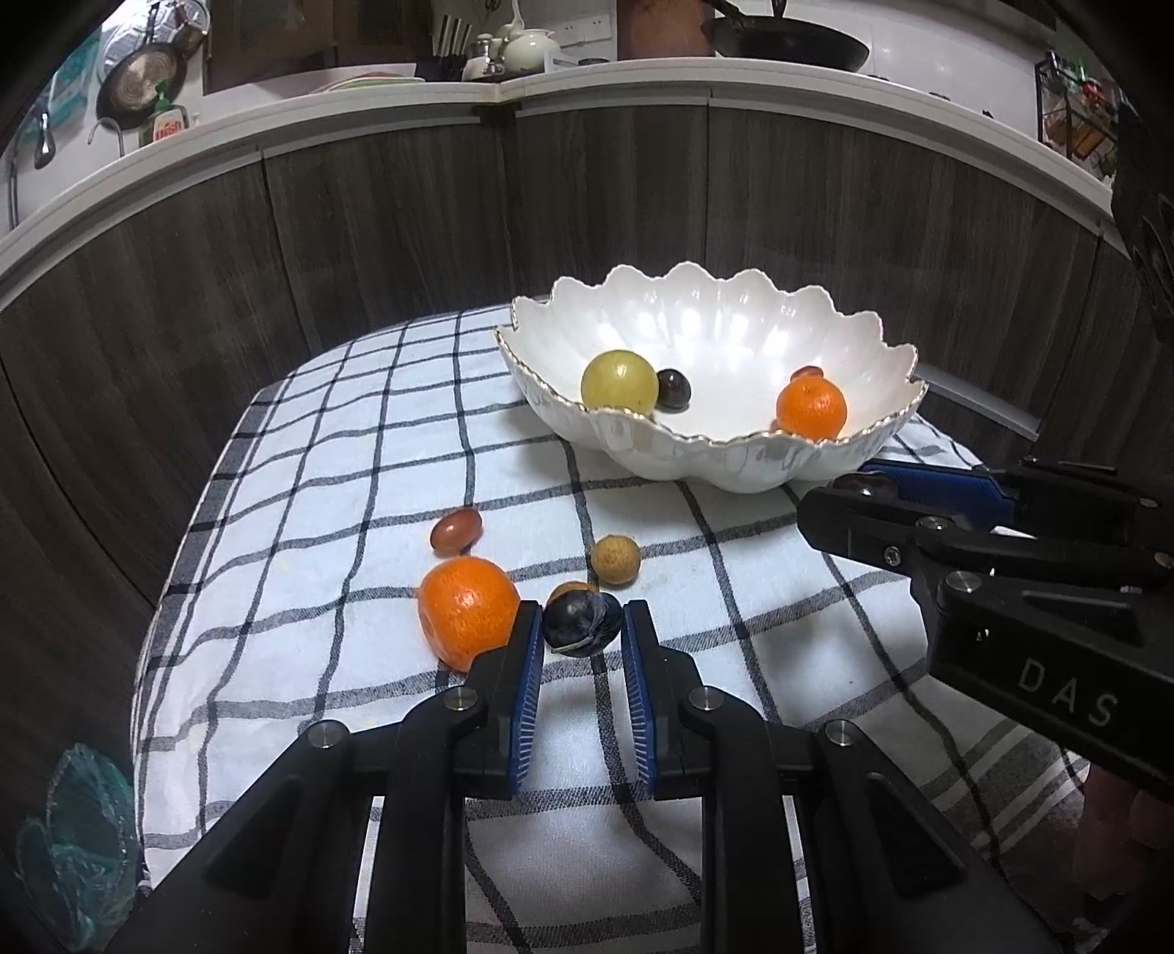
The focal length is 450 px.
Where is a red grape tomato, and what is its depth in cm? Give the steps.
Pixel: (456, 529)
Endpoints: (433, 549), (478, 513)
Span in the image = sqrt((478 - 433)**2 + (549 - 513)**2) = 58 px
True span ~ 2.9 cm
Distance from the camera = focal length * true span / span in the image = 450 * 2.9 / 58 = 22.5 cm
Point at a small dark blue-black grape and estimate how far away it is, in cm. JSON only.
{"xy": [582, 622], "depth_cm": 11.2}
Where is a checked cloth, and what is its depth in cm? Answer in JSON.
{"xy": [353, 470], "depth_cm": 27.0}
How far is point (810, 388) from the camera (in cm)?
24.0
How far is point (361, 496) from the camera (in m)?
0.251
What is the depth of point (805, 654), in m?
0.165
